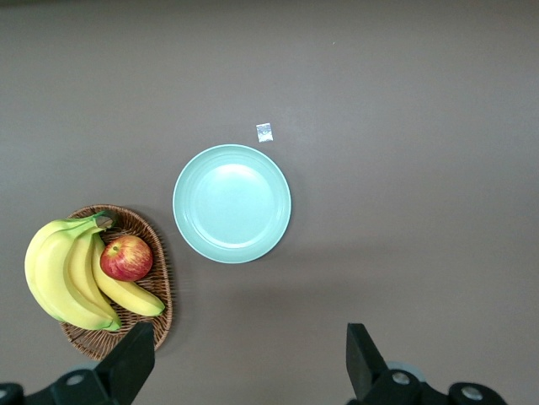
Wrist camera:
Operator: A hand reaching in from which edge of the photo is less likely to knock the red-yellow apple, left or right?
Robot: right
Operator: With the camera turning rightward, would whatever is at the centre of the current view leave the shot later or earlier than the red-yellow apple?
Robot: later
